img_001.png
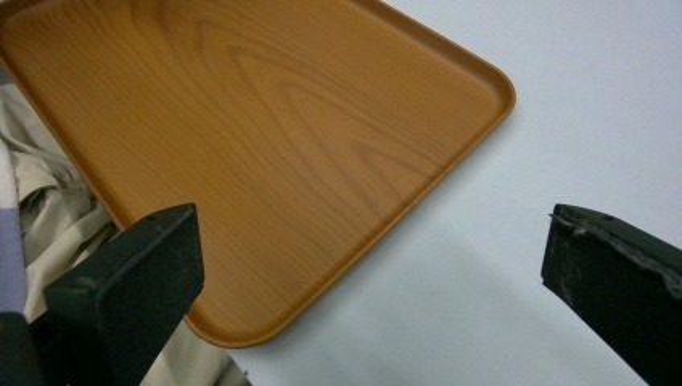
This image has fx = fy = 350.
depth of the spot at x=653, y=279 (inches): 2.4
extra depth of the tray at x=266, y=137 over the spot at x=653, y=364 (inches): 6.9
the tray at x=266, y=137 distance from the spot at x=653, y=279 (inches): 8.4
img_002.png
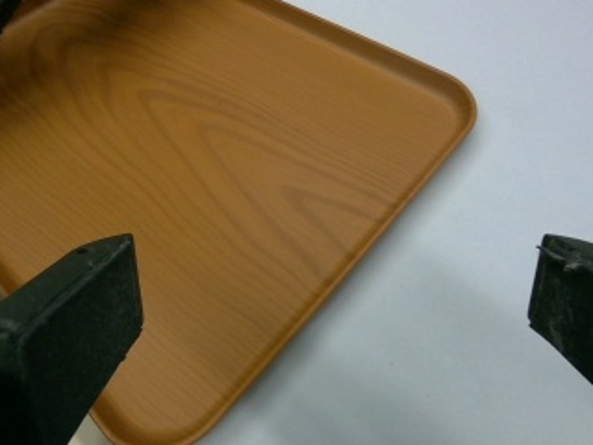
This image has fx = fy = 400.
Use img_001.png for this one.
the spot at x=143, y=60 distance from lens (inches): 11.0
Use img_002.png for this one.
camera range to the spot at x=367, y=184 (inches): 9.0
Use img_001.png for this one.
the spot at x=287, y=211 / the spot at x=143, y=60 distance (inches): 7.3
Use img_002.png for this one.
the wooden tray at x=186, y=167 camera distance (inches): 9.8
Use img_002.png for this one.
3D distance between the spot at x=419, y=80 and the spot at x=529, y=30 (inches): 3.8
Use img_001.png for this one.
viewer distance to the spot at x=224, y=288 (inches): 7.4
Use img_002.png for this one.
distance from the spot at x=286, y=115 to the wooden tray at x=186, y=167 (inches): 2.8
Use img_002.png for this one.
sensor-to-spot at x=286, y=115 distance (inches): 10.3
